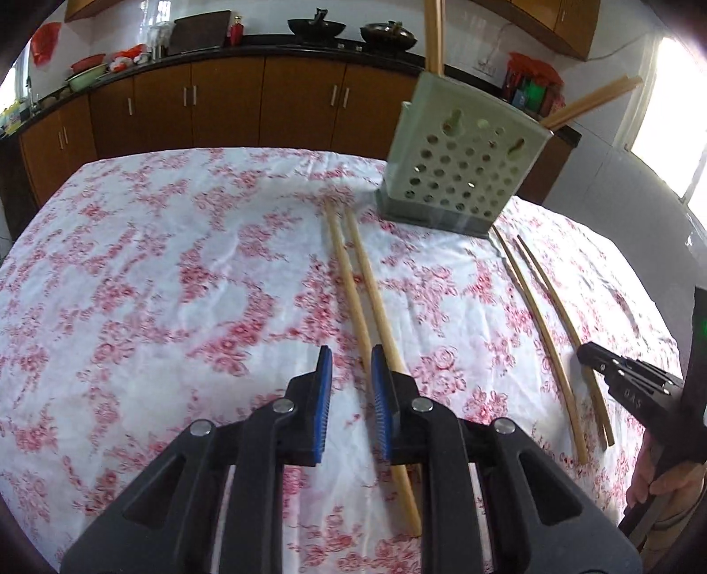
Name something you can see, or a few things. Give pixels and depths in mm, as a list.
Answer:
- floral tablecloth (176, 264): 169 mm
- pale green perforated utensil holder (459, 163): 204 mm

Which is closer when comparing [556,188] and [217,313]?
[217,313]

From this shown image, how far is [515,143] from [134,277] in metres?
0.326

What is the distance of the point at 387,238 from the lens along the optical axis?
0.763ft

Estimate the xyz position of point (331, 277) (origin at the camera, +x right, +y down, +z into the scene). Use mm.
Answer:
(-15, -8, 191)

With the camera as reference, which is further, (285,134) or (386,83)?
(285,134)

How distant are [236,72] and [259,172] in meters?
1.159

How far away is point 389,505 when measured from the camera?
102 mm

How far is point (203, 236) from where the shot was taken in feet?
0.629

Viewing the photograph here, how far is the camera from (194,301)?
6.07 inches

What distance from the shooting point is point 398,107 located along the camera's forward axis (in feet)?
3.652

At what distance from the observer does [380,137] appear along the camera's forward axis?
1243 mm

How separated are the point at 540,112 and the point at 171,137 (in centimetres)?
237.5

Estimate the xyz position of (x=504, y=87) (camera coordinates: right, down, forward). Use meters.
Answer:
(1.104, -1.453, 1.319)

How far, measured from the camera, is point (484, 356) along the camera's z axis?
0.564ft

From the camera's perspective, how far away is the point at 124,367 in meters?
0.114

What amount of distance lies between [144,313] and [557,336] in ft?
1.103
